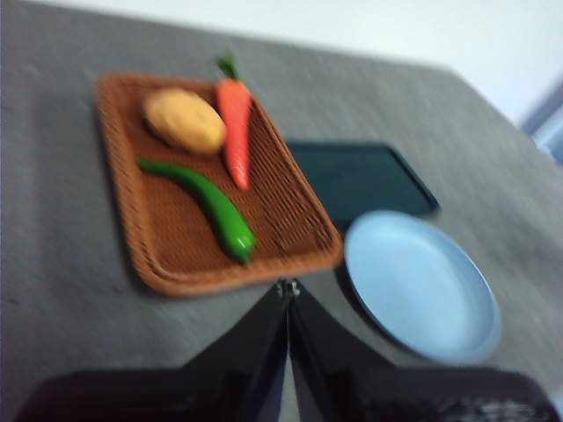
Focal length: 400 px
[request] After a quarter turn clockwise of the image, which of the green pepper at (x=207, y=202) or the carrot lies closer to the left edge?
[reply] the green pepper
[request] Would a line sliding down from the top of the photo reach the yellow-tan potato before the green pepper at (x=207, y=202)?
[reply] yes
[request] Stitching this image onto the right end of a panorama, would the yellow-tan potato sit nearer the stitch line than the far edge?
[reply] yes
